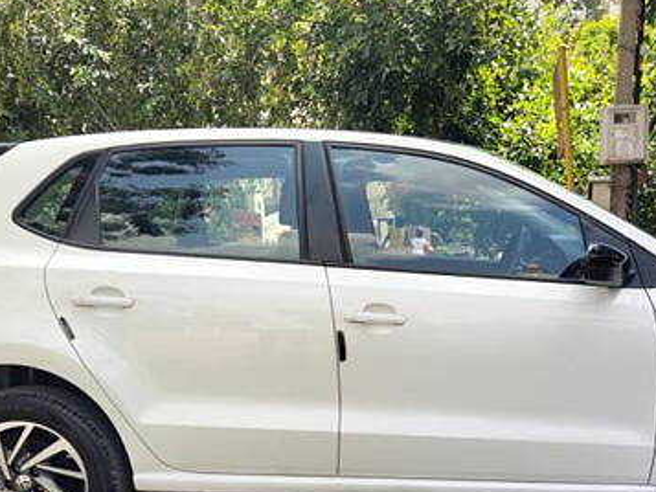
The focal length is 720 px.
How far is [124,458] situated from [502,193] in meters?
1.89

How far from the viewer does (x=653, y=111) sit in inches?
275

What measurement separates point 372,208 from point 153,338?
102cm

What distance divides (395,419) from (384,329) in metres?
0.36

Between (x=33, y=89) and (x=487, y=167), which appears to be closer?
(x=487, y=167)

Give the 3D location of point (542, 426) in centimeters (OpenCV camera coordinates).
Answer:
(85, 71, 276)

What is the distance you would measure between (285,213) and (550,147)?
5.65 meters

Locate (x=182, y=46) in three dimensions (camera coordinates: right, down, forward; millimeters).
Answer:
(-1804, -2505, 9518)

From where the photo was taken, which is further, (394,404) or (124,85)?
(124,85)

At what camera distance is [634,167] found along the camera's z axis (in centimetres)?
554

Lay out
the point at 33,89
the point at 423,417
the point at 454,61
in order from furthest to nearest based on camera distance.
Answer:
the point at 33,89
the point at 454,61
the point at 423,417

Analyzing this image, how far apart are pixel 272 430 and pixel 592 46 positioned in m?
9.40

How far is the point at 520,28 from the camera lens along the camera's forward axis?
8180 mm

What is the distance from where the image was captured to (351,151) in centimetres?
310

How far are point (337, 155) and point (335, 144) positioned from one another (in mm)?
50

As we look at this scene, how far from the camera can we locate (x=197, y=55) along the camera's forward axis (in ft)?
30.8

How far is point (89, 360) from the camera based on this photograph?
9.66ft

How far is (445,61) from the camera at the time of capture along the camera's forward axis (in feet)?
25.4

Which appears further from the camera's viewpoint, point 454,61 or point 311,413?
point 454,61

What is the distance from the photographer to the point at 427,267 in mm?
2886

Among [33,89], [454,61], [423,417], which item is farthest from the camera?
[33,89]

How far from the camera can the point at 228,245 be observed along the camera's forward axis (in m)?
3.00

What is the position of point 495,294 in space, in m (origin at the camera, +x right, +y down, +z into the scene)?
(0.66, 0.19, 2.79)
